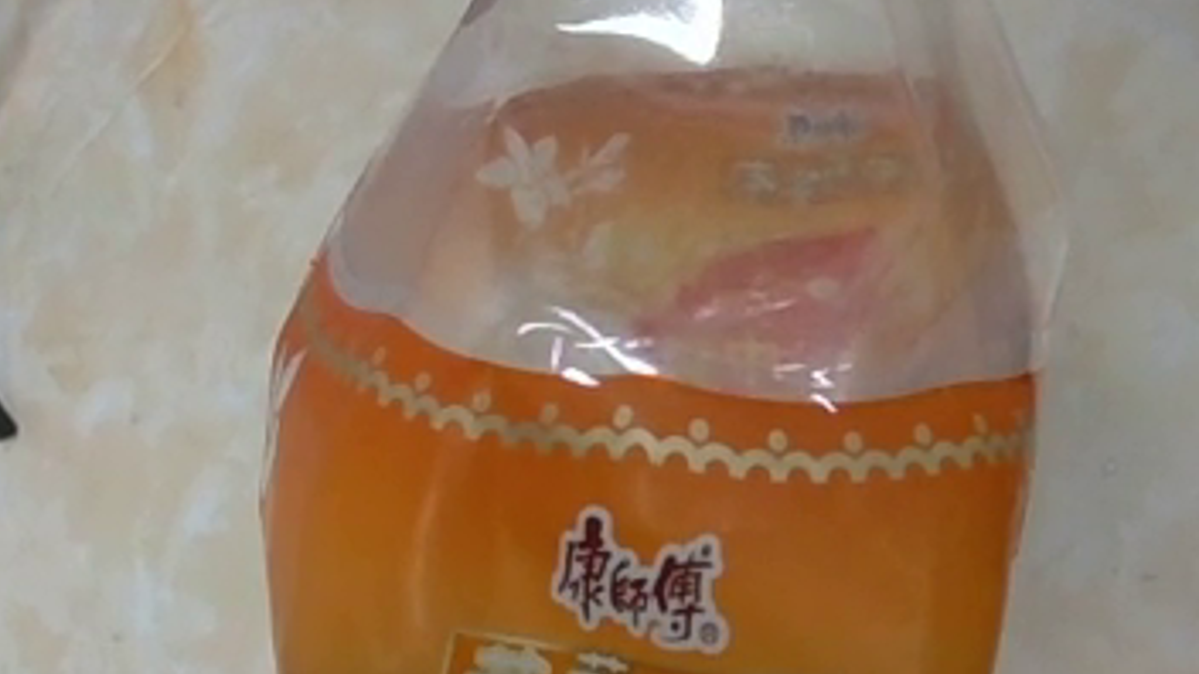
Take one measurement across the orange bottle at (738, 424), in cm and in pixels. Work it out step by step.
Real span: about 4.6 cm
Edge pixels: (275, 365), (1029, 461)
Apparent span = sqrt((1029 - 275)^2 + (461 - 365)^2) = 760 px
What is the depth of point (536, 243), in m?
0.084
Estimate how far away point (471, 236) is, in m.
0.086
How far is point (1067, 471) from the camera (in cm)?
28.6
